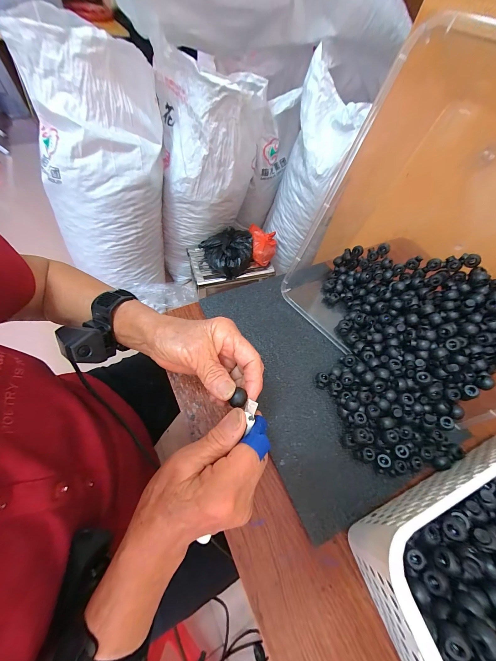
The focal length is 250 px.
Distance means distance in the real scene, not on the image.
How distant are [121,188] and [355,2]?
26.14 inches

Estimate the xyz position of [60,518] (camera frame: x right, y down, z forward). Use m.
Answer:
(-0.157, 0.157, 0.205)

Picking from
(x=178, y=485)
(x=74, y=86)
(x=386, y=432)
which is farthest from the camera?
(x=74, y=86)

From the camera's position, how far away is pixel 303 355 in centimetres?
35.8

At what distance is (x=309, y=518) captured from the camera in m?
0.26

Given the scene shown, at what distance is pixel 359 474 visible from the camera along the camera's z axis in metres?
0.28

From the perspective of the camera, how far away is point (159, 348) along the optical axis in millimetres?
225

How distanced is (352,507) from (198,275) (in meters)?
0.91

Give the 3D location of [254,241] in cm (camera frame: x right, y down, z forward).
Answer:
(2.2, -32.2, 88.4)

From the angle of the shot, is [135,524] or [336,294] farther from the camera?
[336,294]

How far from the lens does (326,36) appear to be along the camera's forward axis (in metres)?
0.59

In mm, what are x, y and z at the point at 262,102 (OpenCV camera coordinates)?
(35, -555, 596)

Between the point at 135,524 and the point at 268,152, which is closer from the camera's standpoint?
the point at 135,524

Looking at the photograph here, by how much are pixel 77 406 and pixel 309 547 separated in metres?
0.29

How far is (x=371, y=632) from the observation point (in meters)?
0.23

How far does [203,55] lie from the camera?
2.426ft

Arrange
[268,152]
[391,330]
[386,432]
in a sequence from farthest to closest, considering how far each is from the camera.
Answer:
[268,152] → [391,330] → [386,432]

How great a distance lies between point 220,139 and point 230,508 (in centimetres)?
76.4

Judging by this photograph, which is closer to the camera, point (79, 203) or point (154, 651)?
point (154, 651)

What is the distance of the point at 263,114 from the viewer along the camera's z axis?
695mm

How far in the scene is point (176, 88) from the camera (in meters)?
0.62

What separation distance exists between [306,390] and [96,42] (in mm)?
740

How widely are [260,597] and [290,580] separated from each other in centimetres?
3.2
